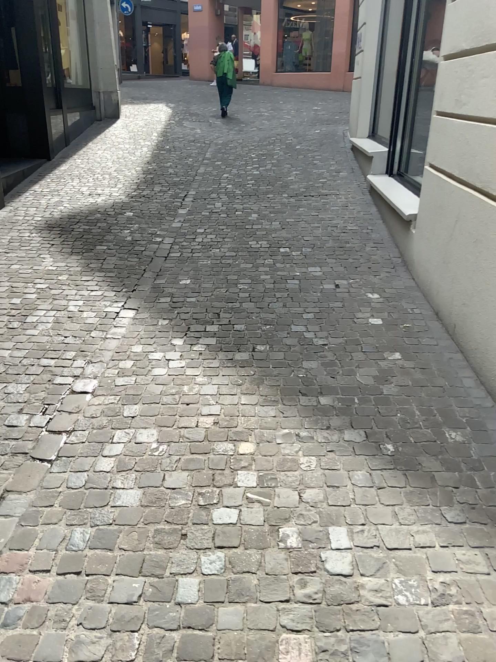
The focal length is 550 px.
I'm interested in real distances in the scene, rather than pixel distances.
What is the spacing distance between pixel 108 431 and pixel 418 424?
146cm

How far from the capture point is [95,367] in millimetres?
3137

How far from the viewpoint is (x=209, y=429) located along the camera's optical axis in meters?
2.59

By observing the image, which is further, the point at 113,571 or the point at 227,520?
the point at 227,520

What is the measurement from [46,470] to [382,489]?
139 centimetres

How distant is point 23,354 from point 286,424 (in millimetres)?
1661

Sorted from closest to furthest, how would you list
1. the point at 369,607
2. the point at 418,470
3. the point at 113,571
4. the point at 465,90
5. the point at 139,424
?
the point at 369,607 < the point at 113,571 < the point at 418,470 < the point at 139,424 < the point at 465,90

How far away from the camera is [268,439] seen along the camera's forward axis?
2508mm

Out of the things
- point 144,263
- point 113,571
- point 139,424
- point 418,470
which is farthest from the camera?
point 144,263

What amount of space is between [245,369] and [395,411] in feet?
2.81

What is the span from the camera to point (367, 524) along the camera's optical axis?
2.01 meters

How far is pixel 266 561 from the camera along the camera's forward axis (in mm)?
1865

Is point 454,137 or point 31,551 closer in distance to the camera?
point 31,551

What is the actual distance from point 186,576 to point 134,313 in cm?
231

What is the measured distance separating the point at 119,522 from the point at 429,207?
3.05 metres

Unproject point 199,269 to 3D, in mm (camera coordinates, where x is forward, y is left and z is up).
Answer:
(4652, 407, 464)

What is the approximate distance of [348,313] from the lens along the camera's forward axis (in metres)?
3.84

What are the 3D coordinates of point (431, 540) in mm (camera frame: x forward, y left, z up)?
(1939, -651, -764)

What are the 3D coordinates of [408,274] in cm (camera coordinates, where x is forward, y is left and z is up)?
(447, -131, 40)

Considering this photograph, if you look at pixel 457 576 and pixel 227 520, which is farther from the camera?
pixel 227 520

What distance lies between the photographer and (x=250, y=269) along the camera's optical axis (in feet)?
15.3

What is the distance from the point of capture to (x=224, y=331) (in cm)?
359

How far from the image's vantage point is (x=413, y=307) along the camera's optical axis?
3.93 meters
